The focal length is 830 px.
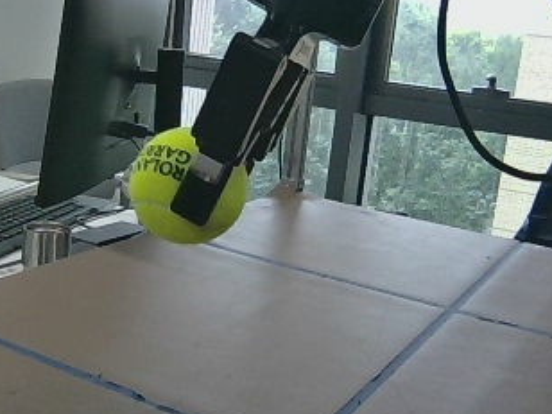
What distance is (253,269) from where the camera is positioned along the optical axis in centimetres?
99.2

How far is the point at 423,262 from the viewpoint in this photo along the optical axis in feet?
3.636

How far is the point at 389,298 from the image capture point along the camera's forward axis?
94.8cm

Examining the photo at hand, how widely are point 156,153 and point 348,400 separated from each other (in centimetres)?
34.4

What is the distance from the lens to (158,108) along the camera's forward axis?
123.5 centimetres

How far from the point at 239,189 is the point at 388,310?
20.39 inches

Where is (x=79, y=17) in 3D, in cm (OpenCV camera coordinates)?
(-24.1, -23.3, 100.2)

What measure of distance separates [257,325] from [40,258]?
31.0cm

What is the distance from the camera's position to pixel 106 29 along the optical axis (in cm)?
110.0

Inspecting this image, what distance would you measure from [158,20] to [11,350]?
771mm

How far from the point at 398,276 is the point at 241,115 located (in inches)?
26.48

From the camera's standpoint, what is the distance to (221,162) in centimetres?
39.9

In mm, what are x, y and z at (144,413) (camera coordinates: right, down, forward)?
(-97, 152, 617)

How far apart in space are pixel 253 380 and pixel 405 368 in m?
0.150

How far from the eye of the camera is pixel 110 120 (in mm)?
1190

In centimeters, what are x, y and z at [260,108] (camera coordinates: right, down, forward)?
(-0.7, -4.6, 38.8)

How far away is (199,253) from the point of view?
3.384 feet

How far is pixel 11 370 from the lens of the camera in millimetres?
655
